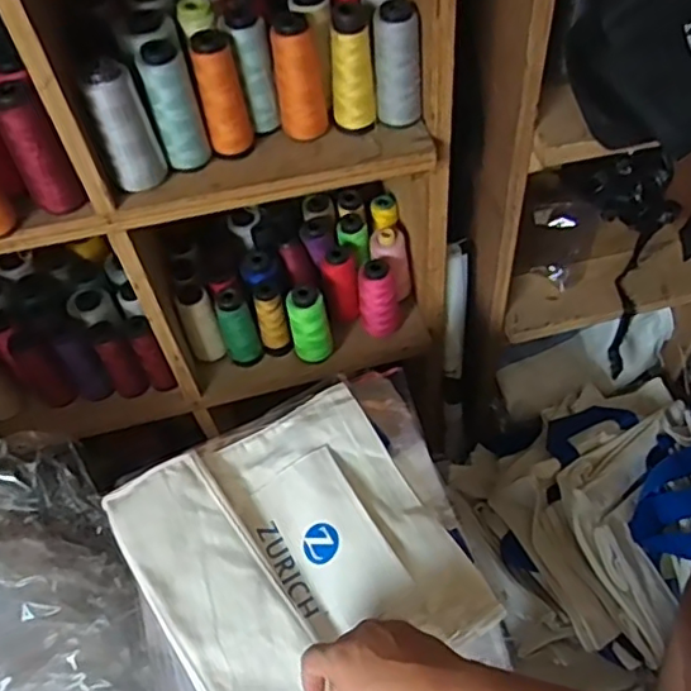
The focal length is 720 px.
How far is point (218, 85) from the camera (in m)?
0.662
